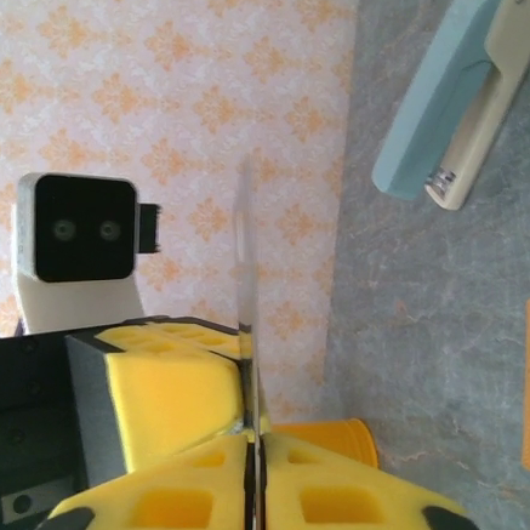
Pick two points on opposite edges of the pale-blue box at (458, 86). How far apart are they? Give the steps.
Real span ≈ 6.6 cm
Edges: (418, 68), (507, 110)
Span in pixels = √((507 − 418)² + (110 − 68)²) = 98 px
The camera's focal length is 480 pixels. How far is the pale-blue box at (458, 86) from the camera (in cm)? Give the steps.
Depth = focal length × real span ÷ span in pixels = 480 × 6.6 ÷ 98 = 32.3 cm
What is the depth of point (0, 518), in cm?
15.7
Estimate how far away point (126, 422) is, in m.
0.126
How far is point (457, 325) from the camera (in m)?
0.364
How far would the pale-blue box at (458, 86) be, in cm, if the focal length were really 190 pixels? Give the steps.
Depth = focal length × real span ÷ span in pixels = 190 × 6.6 ÷ 98 = 12.8 cm
